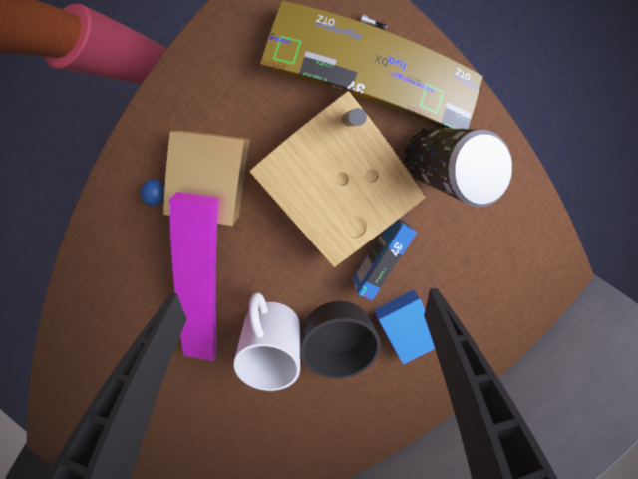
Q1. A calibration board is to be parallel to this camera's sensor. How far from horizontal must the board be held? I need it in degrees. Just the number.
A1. 20

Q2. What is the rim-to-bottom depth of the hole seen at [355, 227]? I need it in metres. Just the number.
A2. 0.003

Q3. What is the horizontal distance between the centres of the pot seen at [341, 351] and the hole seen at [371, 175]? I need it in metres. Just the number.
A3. 0.216

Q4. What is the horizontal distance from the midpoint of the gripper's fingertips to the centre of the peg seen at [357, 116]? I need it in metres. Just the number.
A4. 0.092

